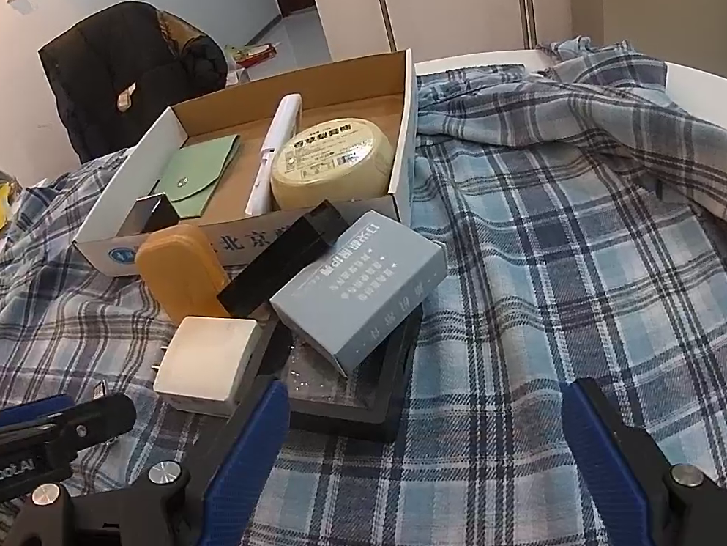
Measured in 3D, the distance from the plaid cloth seen at (624, 245) to the cardboard box seen at (372, 86) is 24.4 centimetres.
The span of the grey box seen at (348, 301) along its longest direction is 6.3 centimetres.
In this photo, of the cardboard box seen at (372, 86) and the grey box seen at (348, 301), the one closer to the camera is the grey box.
Relative to the camera, the plaid cloth seen at (624, 245) sits at a depth of 21.8 centimetres.
The grey box seen at (348, 301) is approximately 4.3 centimetres in width.
